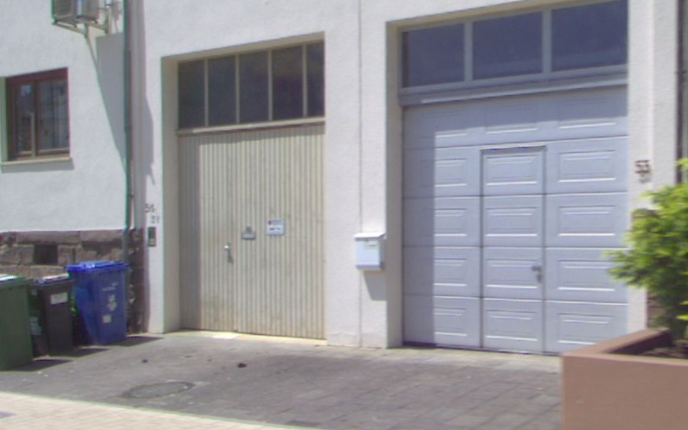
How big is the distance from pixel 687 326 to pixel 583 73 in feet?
11.0

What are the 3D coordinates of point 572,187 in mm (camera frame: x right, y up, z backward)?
(2425, 287, -8769)

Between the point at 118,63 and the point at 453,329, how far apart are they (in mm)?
6465

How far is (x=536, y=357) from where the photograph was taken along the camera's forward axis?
883 centimetres

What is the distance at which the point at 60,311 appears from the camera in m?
11.4

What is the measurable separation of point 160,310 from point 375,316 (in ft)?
12.5

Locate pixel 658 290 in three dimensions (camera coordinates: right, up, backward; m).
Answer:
(2.20, -0.50, -5.70)

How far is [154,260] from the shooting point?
496 inches

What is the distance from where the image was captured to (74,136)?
13.6 meters

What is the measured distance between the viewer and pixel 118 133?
42.7 ft

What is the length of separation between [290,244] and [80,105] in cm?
435

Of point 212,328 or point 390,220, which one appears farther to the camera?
point 212,328

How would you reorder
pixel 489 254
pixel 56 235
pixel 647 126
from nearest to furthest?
1. pixel 647 126
2. pixel 489 254
3. pixel 56 235

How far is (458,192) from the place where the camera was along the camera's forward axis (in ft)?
31.8

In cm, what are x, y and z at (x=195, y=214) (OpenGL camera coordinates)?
(-203, 0, -1246)

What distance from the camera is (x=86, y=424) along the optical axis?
7342 millimetres

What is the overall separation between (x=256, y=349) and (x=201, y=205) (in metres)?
2.66

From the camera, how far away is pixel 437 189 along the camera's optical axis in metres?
9.88

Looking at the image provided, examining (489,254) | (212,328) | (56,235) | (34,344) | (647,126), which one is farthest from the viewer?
(56,235)

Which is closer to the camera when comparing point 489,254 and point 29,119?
point 489,254

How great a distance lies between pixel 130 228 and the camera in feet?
41.6

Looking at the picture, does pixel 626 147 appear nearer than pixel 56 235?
Yes

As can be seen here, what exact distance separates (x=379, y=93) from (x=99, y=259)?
4.77 meters
